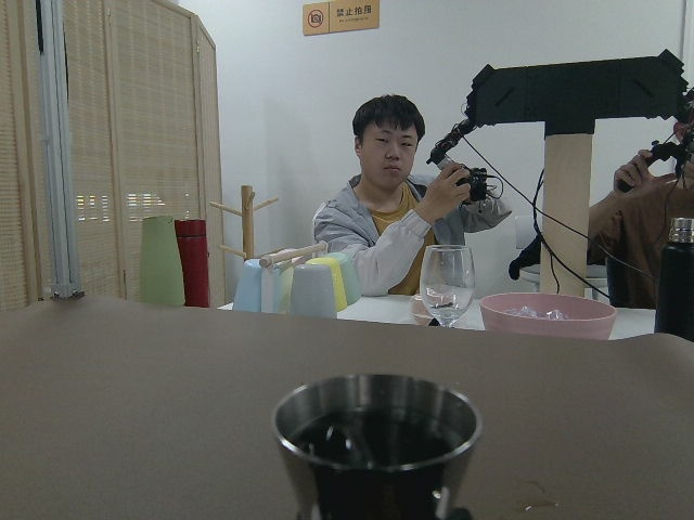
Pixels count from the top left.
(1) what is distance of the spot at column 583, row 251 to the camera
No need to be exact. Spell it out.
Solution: One hundred ten centimetres.
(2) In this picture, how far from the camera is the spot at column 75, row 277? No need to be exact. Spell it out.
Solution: Eighty centimetres.
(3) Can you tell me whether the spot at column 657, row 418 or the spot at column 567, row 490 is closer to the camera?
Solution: The spot at column 567, row 490.
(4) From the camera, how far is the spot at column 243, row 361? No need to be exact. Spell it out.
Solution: Fifty centimetres.
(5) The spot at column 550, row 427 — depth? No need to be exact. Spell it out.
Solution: Thirty-six centimetres.
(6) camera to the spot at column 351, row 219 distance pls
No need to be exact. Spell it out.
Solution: One hundred forty centimetres.
